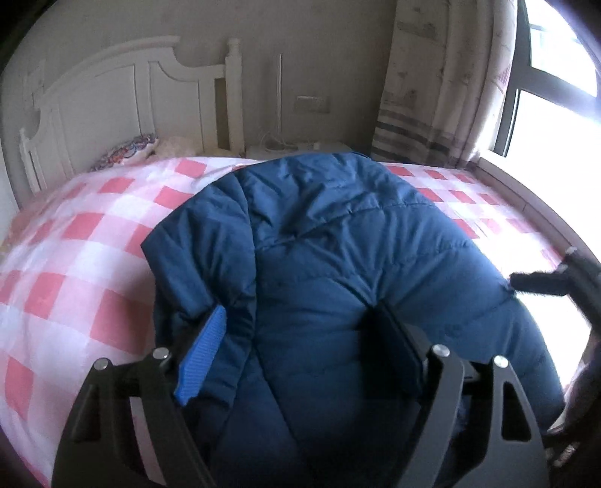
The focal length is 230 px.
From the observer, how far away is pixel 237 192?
185 mm

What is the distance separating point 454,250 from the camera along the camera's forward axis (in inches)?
5.93

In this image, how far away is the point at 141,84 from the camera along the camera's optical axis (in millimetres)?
687

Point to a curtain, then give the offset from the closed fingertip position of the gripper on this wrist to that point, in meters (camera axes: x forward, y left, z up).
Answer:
(432, 83), offset (0.509, -0.528, 0.687)

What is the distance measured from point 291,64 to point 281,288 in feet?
3.691

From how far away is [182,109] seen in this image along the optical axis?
33.06 inches

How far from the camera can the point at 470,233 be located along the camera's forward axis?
32.0 cm

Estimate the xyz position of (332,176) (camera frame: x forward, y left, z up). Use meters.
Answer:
(0.217, -0.031, 0.068)

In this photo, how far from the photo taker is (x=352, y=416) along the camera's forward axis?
0.289 feet

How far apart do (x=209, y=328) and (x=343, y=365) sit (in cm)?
7.2

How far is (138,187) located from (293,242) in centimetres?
30.8

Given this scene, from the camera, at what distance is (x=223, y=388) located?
96mm

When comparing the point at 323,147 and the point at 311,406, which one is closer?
the point at 311,406

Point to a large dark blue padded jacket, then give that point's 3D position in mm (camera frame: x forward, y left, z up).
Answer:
[319, 240], at (160, -14, 4)

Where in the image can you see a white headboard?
(113, 98)

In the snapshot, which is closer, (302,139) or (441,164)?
(441,164)

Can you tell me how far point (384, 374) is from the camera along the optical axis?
10.3cm

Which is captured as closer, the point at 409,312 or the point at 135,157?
the point at 409,312

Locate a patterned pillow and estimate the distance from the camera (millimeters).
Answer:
(128,152), 631 millimeters

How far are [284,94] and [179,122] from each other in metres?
0.517

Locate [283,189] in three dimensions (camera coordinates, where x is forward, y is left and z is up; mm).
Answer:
(198, 14, 50)
